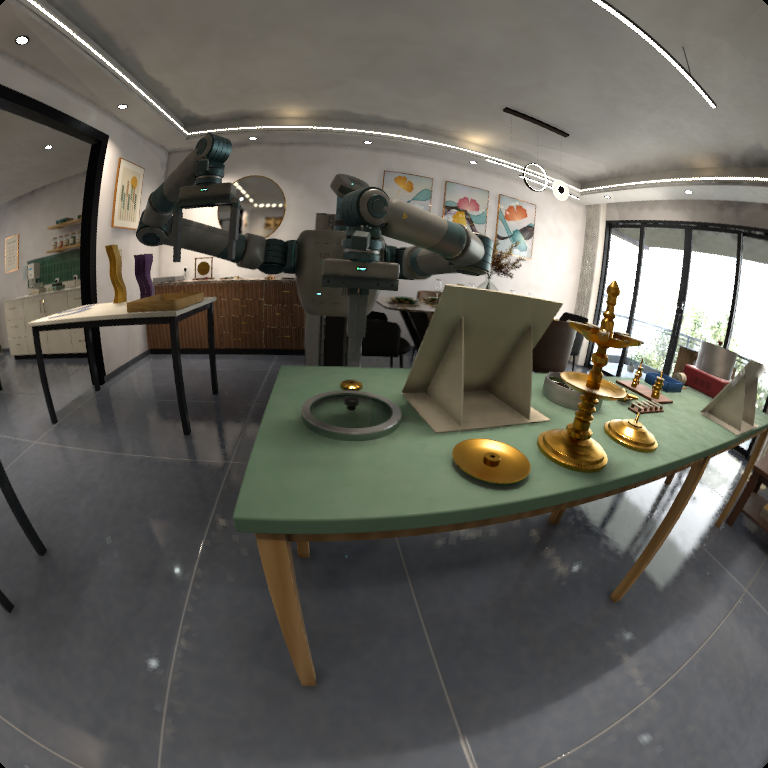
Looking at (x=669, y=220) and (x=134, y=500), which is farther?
(x=669, y=220)

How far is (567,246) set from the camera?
4136 millimetres

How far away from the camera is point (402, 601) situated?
3.102ft

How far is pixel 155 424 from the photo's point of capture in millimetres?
1829

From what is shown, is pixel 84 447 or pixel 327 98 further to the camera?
pixel 327 98

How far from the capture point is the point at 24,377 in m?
2.121

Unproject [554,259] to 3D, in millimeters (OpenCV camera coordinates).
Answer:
(2561, -1870, 4177)

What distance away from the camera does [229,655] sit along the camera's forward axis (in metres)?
0.650

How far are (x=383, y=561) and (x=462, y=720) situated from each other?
2.215ft

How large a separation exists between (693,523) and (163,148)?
19.674 feet

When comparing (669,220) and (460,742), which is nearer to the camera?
(460,742)

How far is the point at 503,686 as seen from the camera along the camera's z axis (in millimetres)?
617

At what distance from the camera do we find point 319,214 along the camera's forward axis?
1123mm

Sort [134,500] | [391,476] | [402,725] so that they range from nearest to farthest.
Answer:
[391,476]
[402,725]
[134,500]

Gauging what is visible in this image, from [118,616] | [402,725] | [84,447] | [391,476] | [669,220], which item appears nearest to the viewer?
[391,476]

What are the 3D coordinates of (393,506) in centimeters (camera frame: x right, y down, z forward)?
(1.2, 15.5, 39.2)

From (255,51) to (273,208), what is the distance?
1.978m

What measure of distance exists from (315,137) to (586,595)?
444.8 cm

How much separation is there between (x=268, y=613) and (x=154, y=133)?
4.200 meters

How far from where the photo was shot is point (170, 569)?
0.888 m

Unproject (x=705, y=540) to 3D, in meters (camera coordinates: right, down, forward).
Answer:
(1.809, 0.880, 1.024)

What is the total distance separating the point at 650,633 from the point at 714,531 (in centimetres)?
105.3

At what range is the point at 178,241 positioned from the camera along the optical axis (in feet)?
1.940
